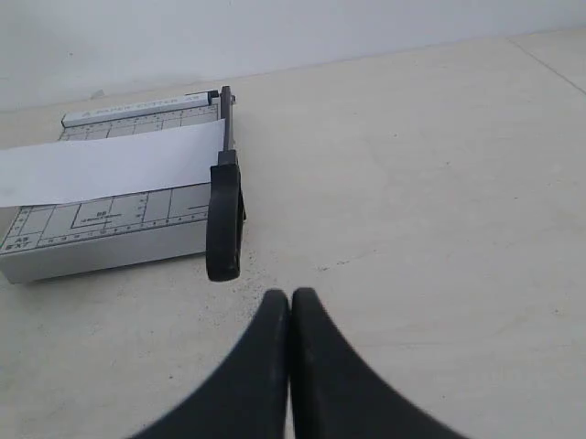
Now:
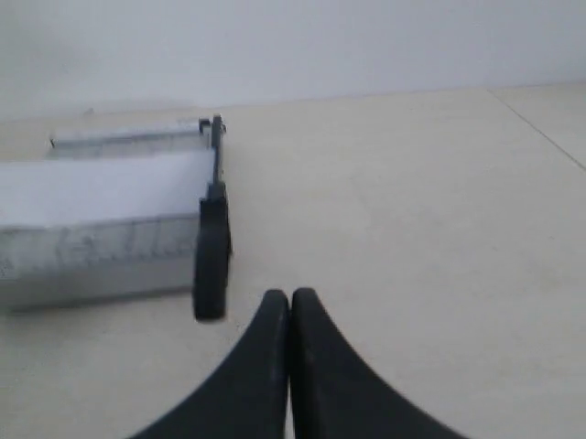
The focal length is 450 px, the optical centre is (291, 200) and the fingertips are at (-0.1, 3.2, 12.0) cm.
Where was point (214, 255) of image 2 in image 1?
[226, 218]
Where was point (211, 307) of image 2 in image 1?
[225, 268]
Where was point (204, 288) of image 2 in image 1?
[217, 249]
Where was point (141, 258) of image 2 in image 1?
[155, 226]
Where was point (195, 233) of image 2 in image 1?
[208, 200]
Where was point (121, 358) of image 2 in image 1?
[138, 321]
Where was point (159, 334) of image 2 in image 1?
[175, 296]
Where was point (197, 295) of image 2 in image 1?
[209, 256]
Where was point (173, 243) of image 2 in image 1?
[187, 211]
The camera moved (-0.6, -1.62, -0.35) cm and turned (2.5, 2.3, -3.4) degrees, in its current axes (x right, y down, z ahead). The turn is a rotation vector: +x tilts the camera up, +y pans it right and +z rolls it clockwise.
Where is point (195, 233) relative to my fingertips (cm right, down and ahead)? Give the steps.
In image 1: (208, 200)
Lens distortion: small
Corrected for the turn = (208, 200) rotated by (-2.5, -2.3, 3.4) degrees = (189, 214)
Disparity in y = 214 − 233 = -19 px
Pixels from centre = 214 − 200 = 14 px
Depth = (focal length × move down − pixels from centre × move ahead) / disparity = (450 × (-1.62) − 14 × (-0.35)) / (-19) = (-729 − (-4.9)) / (-19) = -724.1 / (-19) = 38.1 cm
Right of the camera = (x − centre x) × depth / focal length = (195 − 291) × 38.1 / 450 = -8.1 cm
Down from the camera = (y − centre y) × depth / focal length = (233 − 200) × 38.1 / 450 = 2.8 cm
From the fingertips = (right, down, depth) − fingertips = (-8.1, 2.8, 38.1) − (-0.1, 3.2, 12.0) = (-8.0, -0.4, 26.1) cm
Is that point where the fingertips would close? no
